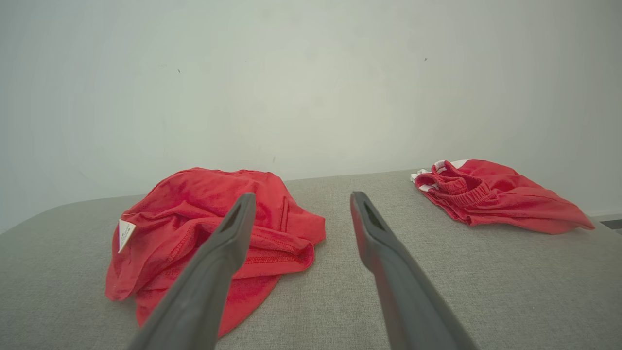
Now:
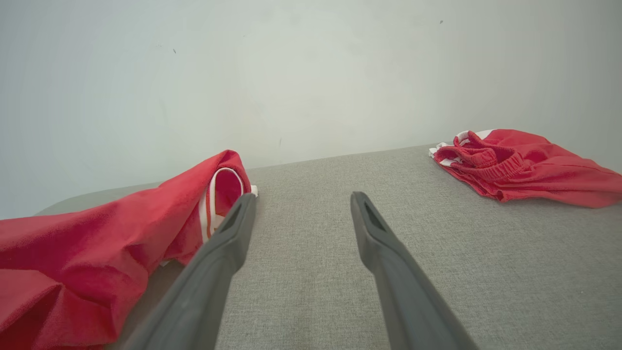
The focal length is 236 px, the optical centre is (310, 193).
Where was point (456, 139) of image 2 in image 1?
[433, 167]
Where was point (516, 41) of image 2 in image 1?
[493, 79]
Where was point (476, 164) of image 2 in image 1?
[449, 191]
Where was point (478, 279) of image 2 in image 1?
[445, 294]
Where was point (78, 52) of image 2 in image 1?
[85, 65]
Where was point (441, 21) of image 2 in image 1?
[425, 59]
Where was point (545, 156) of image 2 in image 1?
[512, 186]
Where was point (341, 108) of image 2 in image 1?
[333, 131]
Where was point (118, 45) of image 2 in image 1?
[125, 62]
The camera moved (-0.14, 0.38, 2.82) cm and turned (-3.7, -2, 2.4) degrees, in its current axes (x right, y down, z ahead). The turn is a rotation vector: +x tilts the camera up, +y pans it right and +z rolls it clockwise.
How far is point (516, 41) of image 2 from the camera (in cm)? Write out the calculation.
Match in image 1: (493, 79)
Lens distortion: too large to triangulate
Depth by eye ~ 47.1 cm
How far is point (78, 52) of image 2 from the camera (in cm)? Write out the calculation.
Match in image 1: (85, 65)
Lens distortion: too large to triangulate
Depth by eye ~ 52.5 cm
